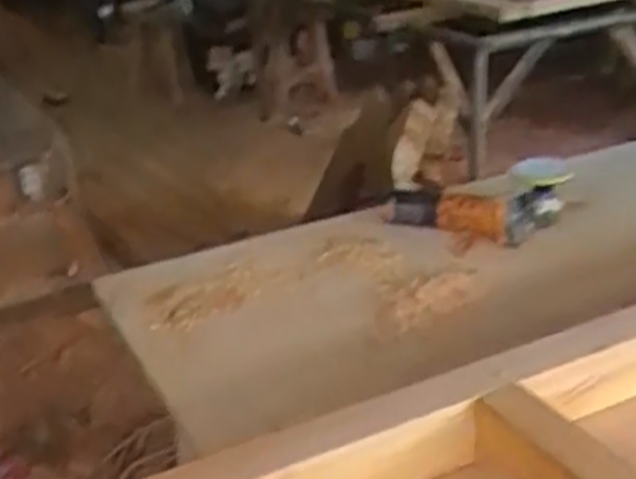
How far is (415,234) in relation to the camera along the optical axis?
126.7cm

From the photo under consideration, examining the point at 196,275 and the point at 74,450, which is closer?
the point at 196,275

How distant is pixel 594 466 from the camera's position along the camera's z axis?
749 mm

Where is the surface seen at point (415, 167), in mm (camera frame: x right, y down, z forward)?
(308, -227, 2772)

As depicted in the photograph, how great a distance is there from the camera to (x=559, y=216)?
1192mm

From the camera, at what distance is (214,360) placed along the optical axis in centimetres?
105.4

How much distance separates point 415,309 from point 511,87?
1.867 metres

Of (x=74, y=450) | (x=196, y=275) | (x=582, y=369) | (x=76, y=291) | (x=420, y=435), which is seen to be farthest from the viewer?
(x=76, y=291)

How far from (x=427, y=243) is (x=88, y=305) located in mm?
1466

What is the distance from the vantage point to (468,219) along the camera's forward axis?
123.1cm

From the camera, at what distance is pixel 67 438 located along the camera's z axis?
7.161ft

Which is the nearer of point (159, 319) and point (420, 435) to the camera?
point (420, 435)

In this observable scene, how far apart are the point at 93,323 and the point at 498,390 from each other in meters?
1.767

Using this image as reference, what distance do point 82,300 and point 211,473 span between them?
1.867 metres

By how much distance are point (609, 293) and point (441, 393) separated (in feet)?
1.772

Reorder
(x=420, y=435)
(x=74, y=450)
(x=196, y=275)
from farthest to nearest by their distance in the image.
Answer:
(x=74, y=450), (x=196, y=275), (x=420, y=435)

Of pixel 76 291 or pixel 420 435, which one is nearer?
pixel 420 435

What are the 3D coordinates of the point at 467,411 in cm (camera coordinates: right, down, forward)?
(13.7, 15.8, 79.9)

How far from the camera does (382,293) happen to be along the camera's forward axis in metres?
1.140

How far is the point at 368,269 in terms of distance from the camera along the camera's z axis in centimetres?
124.5

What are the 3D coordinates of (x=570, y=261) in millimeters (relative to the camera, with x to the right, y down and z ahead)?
(348, 31, 1215)

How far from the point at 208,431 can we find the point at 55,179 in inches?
63.89

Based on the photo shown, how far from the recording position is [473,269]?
116.9 cm
